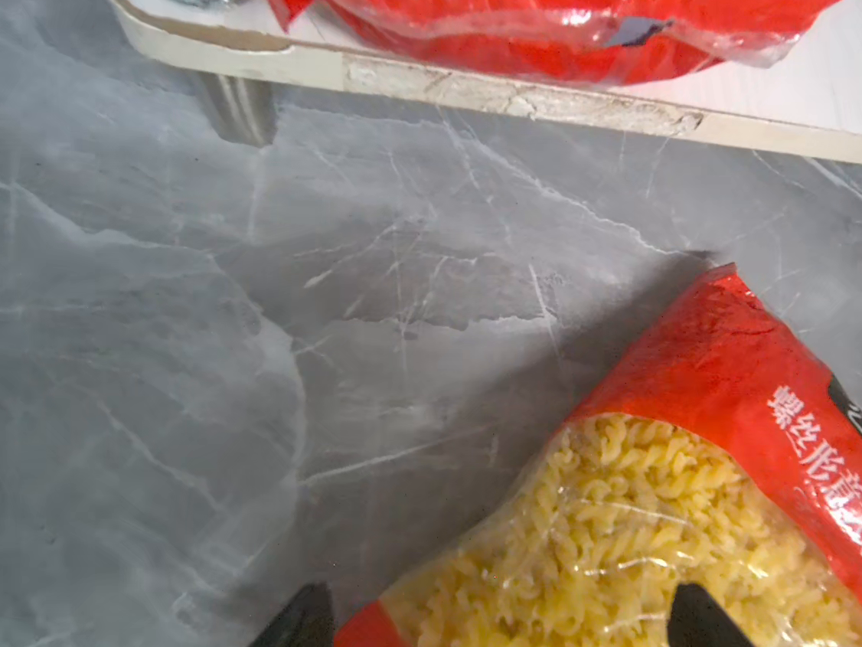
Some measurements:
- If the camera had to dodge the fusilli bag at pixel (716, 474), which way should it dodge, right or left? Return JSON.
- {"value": "left"}
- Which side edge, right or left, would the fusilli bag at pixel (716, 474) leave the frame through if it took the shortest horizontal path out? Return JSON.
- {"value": "right"}
